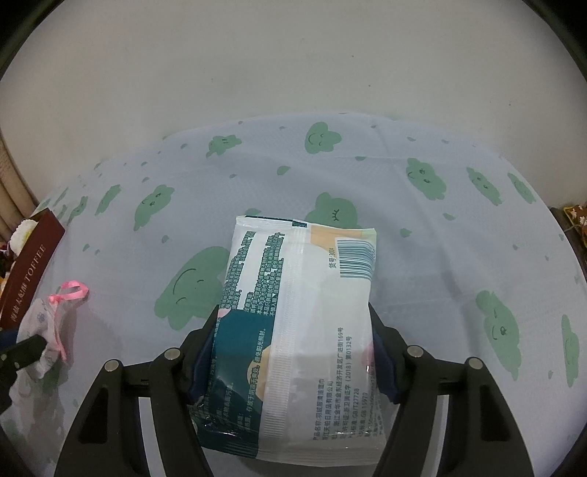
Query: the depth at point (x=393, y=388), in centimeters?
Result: The depth is 6.3 centimeters.
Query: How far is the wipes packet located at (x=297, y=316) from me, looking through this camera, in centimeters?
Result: The wipes packet located at (x=297, y=316) sits about 9.6 centimeters away.
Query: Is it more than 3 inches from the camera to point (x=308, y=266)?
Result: yep
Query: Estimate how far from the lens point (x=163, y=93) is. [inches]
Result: About 10.2 inches.
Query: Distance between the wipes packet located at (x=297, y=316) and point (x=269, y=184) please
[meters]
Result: About 0.139 meters.
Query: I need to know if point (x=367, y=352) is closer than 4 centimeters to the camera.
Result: nope
